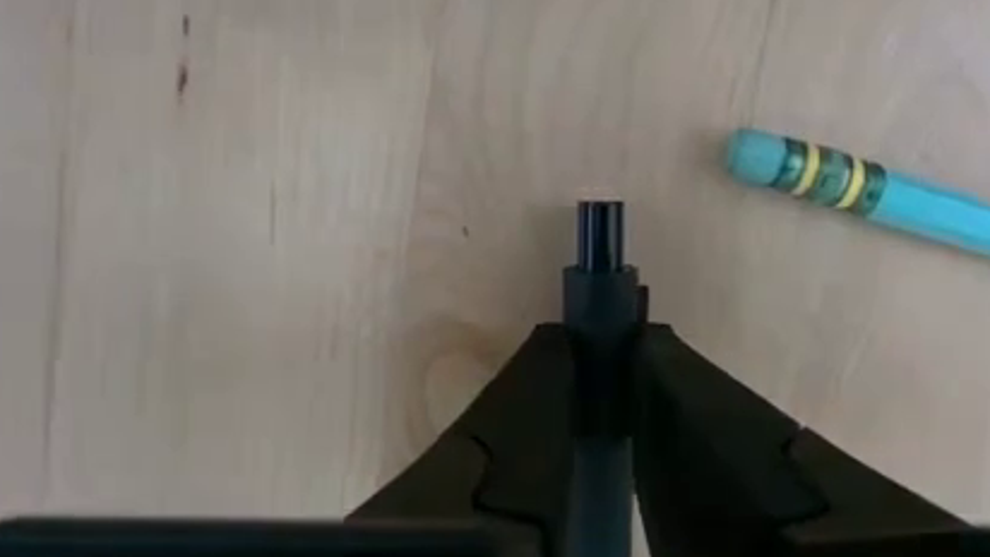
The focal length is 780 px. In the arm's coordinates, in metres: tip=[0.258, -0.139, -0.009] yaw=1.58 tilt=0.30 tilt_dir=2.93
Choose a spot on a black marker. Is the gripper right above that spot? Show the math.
Black marker: at (599, 255)
Where the gripper would land: (574, 355)
Gap right in the image ≈ 0.001 m
Gap up in the image ≈ 0.015 m
Image right, in the arm's axes = (cos(yaw), sin(yaw)) = (cos(1.58), sin(1.58)) = (-0.009, 1.000)
Image up, in the arm's axes = (-sin(yaw), cos(yaw)) = (-1.000, -0.009)
Move = gap right × image right + gap up × image up = 0.001 × (-0.009, 1.000) + 0.015 × (-1.000, -0.009) = (-0.015, 0.001) m
Target = tip + move = (0.258, -0.139) + (-0.015, 0.001) = (0.243, -0.138) m
Length of the move = √((-0.015)² + 0.001²) = 0.015 m
Lined up (within 0.02 m)? 0.015 < 0.02, so yes
